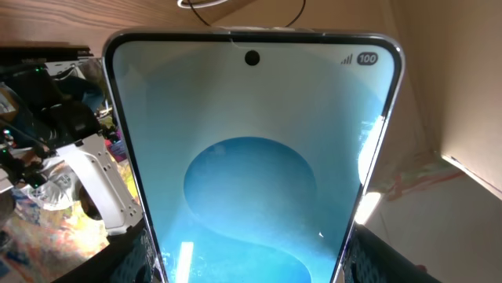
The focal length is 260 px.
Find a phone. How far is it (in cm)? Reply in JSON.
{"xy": [253, 107], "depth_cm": 6.8}
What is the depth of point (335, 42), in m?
0.06
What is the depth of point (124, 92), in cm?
6.5
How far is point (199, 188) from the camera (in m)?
0.08
